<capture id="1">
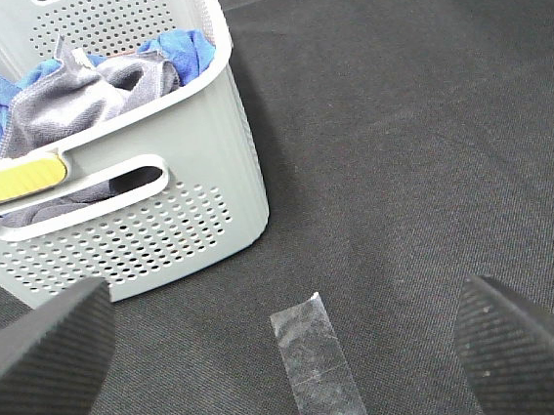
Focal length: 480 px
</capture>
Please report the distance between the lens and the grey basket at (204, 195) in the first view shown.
Approx. 362 mm
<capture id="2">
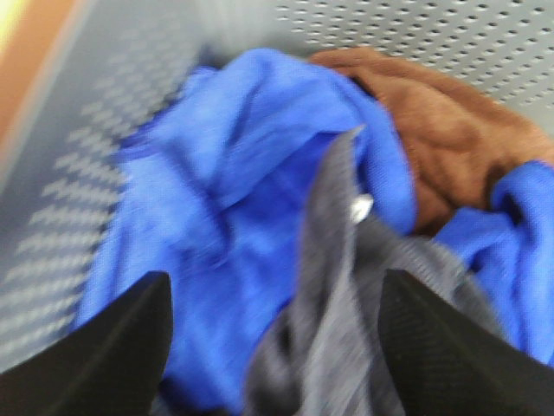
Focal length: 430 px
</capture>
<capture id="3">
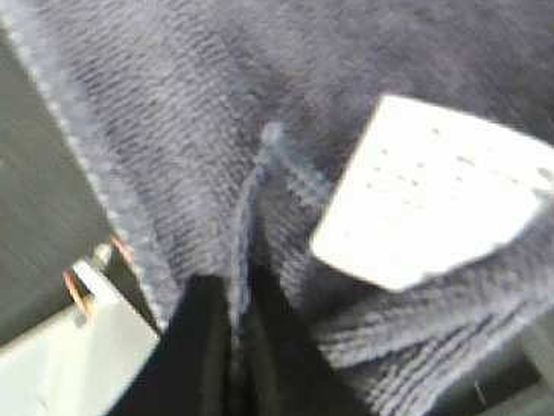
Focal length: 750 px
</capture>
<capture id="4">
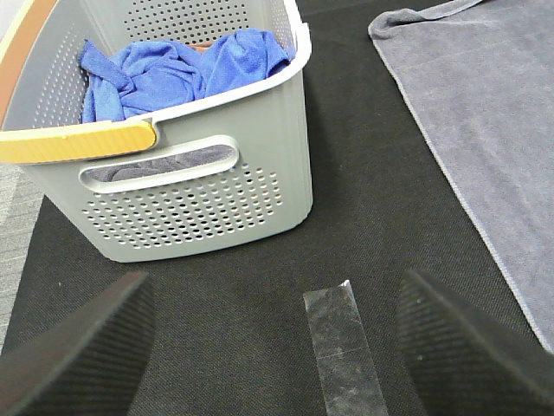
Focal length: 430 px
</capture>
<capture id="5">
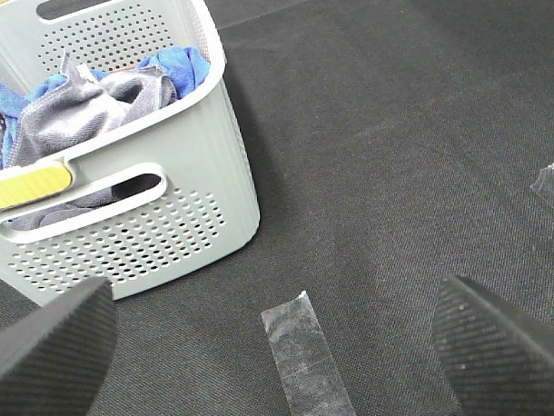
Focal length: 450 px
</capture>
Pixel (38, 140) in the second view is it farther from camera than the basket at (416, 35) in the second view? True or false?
False
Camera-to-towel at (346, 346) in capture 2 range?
Approx. 167 mm
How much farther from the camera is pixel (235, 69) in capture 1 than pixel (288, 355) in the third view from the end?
528 mm
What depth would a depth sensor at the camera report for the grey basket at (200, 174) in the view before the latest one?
Approx. 331 mm
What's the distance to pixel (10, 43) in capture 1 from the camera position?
Approx. 576 mm
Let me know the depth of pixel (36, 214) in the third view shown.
Approx. 250 mm
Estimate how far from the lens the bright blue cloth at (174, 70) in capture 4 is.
Approx. 528 mm
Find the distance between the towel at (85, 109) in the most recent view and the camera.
Approx. 420 mm
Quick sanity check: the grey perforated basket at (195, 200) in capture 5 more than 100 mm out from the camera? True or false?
True
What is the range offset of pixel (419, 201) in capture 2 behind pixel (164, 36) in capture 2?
Approx. 49 mm
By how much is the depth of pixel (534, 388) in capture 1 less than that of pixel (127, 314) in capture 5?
332 mm
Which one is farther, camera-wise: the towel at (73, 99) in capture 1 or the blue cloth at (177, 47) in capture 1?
The blue cloth
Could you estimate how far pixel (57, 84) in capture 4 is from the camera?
Approx. 457 mm
